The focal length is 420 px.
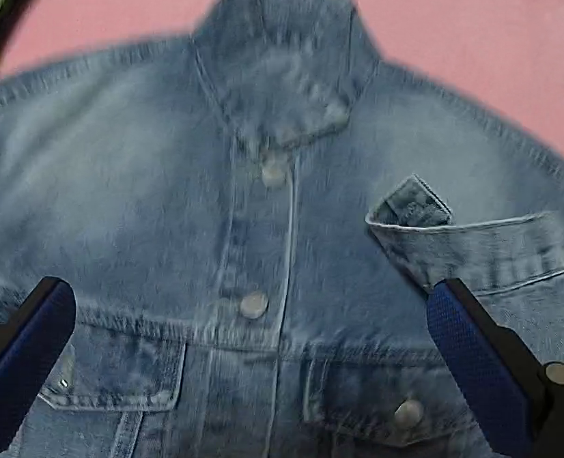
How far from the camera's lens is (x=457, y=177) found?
0.276 m

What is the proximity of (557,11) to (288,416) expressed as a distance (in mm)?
515

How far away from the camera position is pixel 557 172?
0.932 feet

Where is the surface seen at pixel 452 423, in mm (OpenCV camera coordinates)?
(99, 115, 212)

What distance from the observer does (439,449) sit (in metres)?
0.206

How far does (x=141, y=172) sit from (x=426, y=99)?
0.216 metres

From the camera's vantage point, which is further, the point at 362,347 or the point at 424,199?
the point at 424,199

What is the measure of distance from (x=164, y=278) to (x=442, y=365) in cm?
16.9

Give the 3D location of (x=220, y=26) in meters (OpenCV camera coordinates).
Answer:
(-0.046, -0.156, 0.299)

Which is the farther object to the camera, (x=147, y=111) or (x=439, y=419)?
(x=147, y=111)

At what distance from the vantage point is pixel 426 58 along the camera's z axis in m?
0.324

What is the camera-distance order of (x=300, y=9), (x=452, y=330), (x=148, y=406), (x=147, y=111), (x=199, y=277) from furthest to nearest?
(x=300, y=9) → (x=147, y=111) → (x=199, y=277) → (x=148, y=406) → (x=452, y=330)

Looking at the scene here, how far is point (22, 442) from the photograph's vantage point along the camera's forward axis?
0.183 m

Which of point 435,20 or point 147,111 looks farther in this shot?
point 435,20

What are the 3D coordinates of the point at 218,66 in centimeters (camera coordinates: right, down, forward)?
(-4.7, -12.1, 29.7)

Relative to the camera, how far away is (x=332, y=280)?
0.802ft

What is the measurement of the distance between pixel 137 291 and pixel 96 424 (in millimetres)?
83

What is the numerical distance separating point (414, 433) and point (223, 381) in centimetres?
11.0

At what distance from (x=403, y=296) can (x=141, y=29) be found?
0.292m

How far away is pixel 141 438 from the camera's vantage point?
0.198m

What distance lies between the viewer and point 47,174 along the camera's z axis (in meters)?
0.251

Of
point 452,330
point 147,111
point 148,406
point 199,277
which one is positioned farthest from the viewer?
point 147,111

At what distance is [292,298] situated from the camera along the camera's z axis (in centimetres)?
23.9
